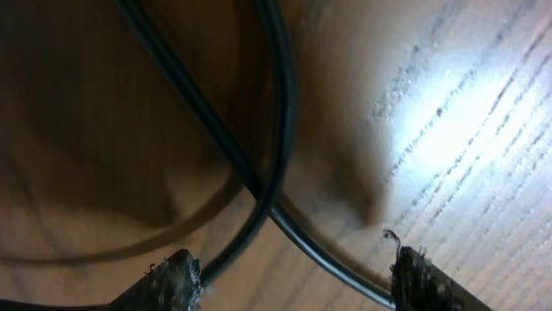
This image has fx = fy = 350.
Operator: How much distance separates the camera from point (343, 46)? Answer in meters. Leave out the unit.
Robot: 0.078
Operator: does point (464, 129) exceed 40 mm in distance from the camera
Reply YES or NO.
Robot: YES
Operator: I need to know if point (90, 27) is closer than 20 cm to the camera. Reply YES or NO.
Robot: YES
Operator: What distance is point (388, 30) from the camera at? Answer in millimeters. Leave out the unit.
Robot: 76
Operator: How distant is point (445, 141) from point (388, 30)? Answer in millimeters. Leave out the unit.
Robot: 33
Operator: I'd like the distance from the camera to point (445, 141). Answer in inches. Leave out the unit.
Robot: 3.5
